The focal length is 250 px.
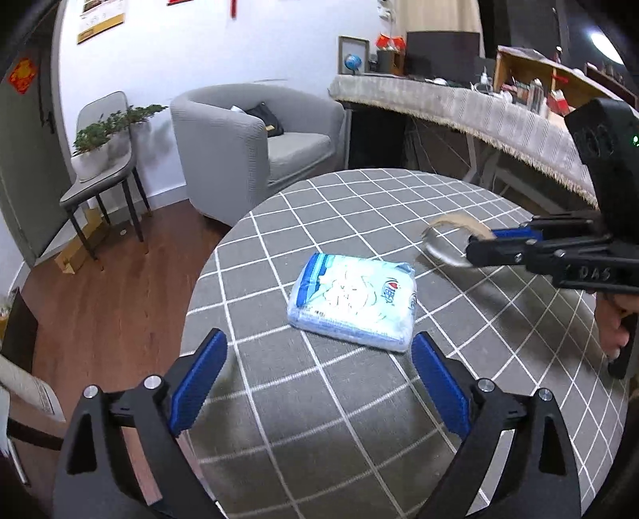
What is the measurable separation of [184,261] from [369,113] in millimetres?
1317

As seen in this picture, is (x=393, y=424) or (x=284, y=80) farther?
(x=284, y=80)

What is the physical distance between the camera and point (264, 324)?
14.6 centimetres

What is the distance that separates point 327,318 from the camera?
0.134 m

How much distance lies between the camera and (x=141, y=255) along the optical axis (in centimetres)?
97.2

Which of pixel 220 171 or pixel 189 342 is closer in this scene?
pixel 189 342

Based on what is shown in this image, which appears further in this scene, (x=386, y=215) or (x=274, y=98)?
(x=274, y=98)

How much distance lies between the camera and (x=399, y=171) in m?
0.341

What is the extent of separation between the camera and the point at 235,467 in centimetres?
8.2

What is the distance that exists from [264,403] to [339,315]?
63 mm

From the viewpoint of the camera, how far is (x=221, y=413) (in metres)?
0.103

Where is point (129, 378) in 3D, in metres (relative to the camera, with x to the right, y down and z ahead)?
(-0.602, 0.365, 0.547)

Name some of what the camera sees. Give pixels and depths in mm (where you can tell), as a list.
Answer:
- tape roll (453, 235): 223 mm
- fringed cloth (479, 115): 631 mm
- grey armchair (256, 143): 667 mm
- potted plant (100, 159)

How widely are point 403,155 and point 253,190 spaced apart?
1.279 m

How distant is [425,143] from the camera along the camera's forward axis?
137.5 centimetres

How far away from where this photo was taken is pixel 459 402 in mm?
63

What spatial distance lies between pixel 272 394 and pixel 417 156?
5.701 ft

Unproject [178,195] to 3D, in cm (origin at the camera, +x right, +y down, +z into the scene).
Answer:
(-87.3, -43.3, 131.9)
